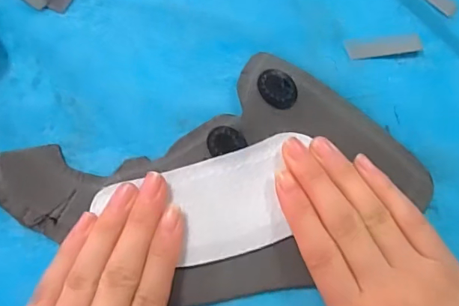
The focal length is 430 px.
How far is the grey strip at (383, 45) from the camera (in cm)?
25.6
